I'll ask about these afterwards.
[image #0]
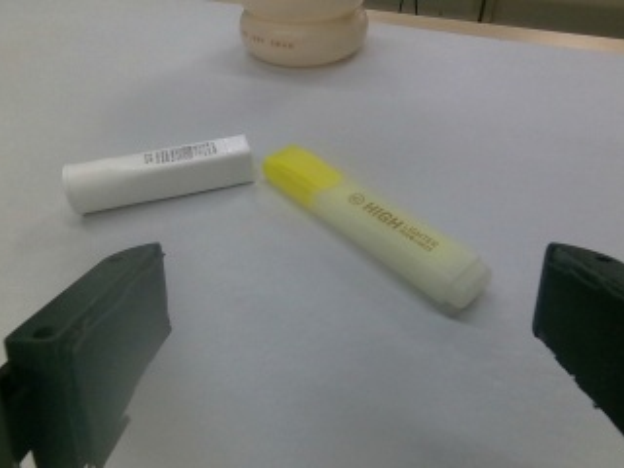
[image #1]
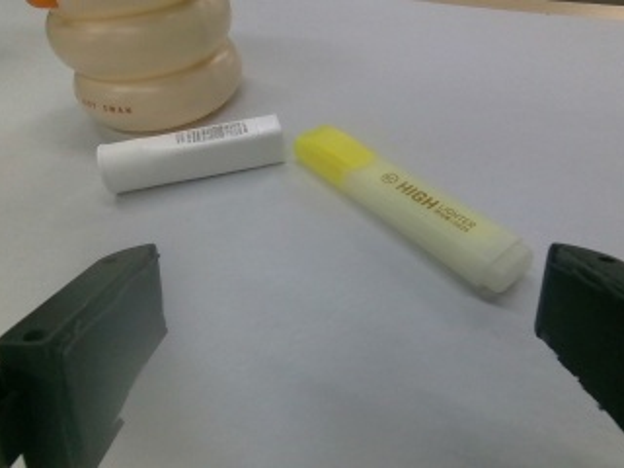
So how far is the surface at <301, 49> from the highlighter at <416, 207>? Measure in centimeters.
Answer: 21
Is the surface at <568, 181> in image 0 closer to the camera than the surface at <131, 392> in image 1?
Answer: No
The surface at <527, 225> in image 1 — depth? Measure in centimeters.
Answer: 17
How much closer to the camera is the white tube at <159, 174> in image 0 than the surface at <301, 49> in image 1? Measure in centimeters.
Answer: 12
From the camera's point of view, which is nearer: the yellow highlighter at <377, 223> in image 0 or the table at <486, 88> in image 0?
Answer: yellow highlighter
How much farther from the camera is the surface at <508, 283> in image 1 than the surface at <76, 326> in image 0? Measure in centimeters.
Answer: 8
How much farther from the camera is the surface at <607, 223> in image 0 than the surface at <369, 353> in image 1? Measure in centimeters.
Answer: 5
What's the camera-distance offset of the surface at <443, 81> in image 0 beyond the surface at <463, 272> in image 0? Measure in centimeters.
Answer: 15
